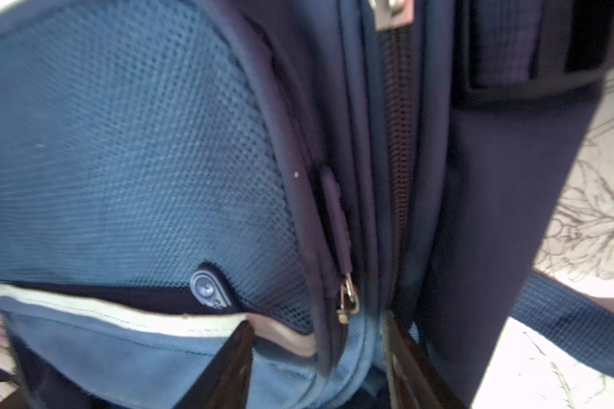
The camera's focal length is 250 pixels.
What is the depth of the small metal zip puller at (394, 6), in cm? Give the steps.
Physical size ≈ 1.1 cm
Opposite edges: (370, 6), (413, 6)
Apparent size = 413 − 370 = 43 px
Depth = focal length × physical size ÷ apparent size = 250 × 1.1 ÷ 43 = 6.4 cm
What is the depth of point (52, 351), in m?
0.143
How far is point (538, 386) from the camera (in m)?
0.123
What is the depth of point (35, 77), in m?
0.072
